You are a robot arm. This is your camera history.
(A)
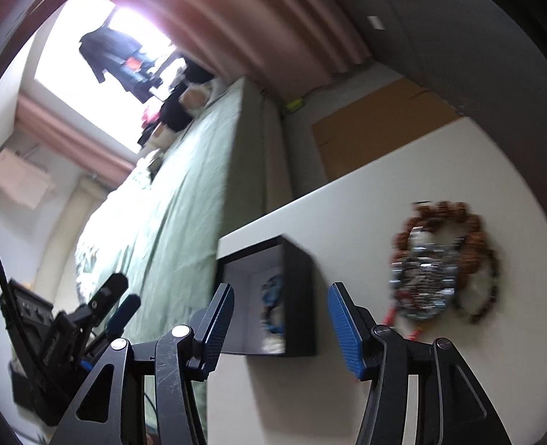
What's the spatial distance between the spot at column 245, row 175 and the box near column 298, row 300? Looks like 0.493 m.
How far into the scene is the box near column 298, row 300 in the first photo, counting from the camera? The box near column 298, row 300 in the first photo sits about 0.192 m away.
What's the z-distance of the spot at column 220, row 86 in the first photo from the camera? About 1.264 m from the camera.
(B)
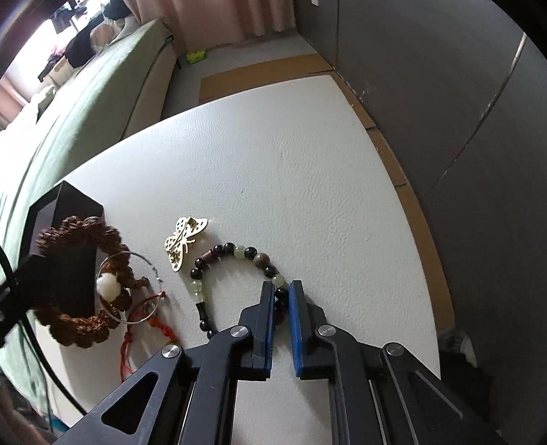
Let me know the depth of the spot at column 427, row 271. Its depth is about 0.496 m.
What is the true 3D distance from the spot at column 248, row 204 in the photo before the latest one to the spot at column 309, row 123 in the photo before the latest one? The distance is about 0.903 m.
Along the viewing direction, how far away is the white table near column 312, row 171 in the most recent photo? 0.150 m, roughly.
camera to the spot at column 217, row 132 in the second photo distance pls It's 0.183 m away.
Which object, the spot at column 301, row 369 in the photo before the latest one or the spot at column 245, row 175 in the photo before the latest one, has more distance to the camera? The spot at column 245, row 175 in the photo before the latest one.
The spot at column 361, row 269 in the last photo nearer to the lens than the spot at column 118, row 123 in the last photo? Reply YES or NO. YES
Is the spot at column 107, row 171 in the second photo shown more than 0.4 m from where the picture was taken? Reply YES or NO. NO
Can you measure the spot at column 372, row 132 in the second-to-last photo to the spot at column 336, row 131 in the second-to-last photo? Just about 0.218 m.
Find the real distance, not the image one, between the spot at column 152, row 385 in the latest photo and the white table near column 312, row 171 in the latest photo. About 0.149 m apart.
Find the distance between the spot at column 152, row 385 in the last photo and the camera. Looks like 0.049 m.
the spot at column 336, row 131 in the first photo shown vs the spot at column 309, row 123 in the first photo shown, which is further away My answer is the spot at column 309, row 123 in the first photo shown.
